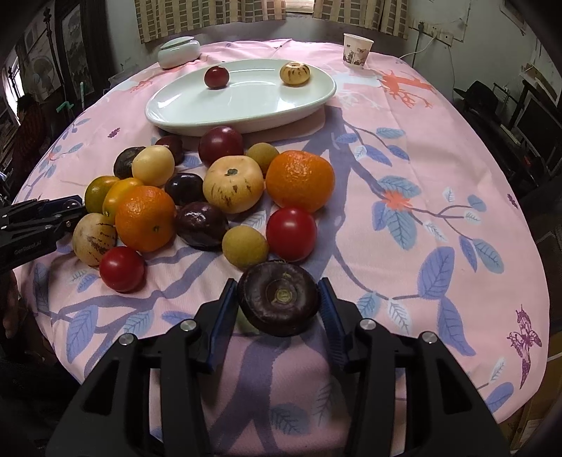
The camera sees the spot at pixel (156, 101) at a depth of 9.1 inches.
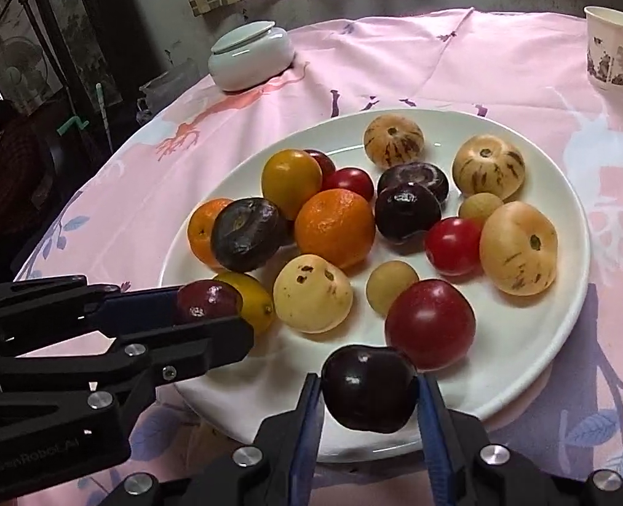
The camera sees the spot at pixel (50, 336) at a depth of 5.3 inches.
